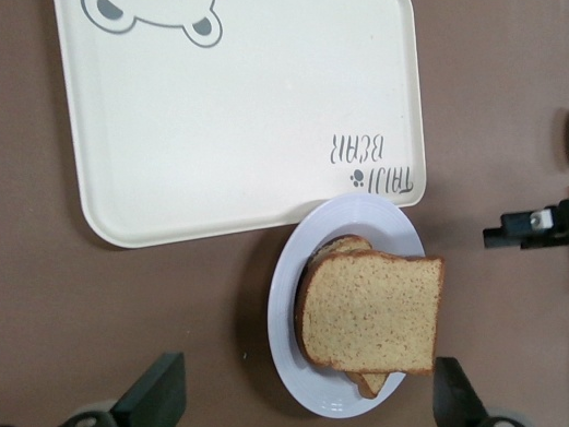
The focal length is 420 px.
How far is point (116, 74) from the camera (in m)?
0.302
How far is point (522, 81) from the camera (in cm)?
73.6
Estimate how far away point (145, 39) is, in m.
0.316
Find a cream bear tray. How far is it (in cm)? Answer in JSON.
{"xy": [241, 86], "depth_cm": 37.1}
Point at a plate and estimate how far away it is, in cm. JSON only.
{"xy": [324, 390], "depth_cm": 39.7}
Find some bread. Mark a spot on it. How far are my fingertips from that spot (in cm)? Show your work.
Where the fingertips would meet: pixel (310, 380), depth ~ 16.4 cm
Bread: pixel (368, 303), depth ~ 38.6 cm
Forward = object depth - fingertip depth = 38.6 - 16.4 = 22.2 cm
Right of the fingertips ~ 3.9 cm
Down from the fingertips ~ 1.3 cm
Straight-line distance = sqrt(forward**2 + right**2 + down**2) = sqrt(22.2**2 + 3.9**2 + 1.3**2) = 22.6 cm
